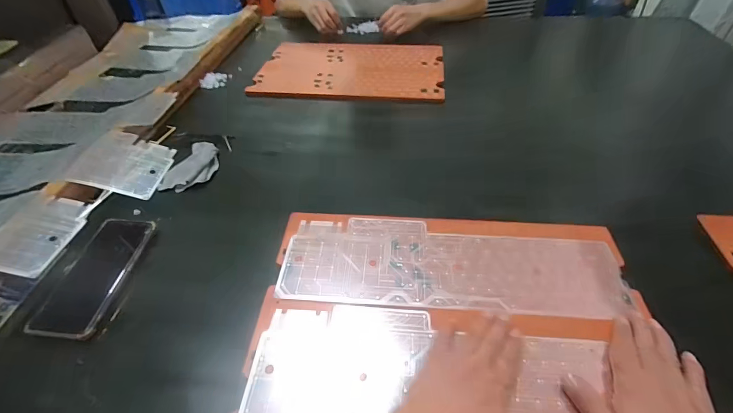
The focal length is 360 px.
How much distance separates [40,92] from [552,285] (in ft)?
4.12

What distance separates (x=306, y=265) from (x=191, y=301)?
0.15 m

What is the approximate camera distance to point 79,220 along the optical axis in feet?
1.68

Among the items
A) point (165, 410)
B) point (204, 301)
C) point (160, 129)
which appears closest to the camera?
point (165, 410)

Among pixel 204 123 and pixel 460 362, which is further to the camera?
pixel 204 123

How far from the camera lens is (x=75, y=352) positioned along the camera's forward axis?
39.2 centimetres

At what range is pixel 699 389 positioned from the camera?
33.0 cm

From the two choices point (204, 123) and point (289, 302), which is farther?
point (204, 123)

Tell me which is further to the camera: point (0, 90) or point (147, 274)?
point (0, 90)

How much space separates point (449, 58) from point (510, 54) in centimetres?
132.1

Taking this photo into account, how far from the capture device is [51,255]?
0.47m

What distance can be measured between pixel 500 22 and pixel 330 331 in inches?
91.48

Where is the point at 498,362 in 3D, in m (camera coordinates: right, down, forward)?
(0.131, 0.154, 0.356)

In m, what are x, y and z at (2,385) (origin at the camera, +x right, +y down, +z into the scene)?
(-0.376, 0.185, 0.372)

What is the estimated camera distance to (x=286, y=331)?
393 millimetres

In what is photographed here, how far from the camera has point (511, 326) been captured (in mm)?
387

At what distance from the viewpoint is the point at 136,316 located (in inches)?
16.85

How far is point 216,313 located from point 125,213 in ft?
0.74

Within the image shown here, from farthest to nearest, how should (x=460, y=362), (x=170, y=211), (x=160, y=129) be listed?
(x=160, y=129)
(x=170, y=211)
(x=460, y=362)

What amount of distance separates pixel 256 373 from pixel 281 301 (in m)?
0.08

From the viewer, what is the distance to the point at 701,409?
0.31 meters

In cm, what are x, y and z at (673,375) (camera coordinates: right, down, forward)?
(28.6, 15.7, 33.3)

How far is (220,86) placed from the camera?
825 millimetres
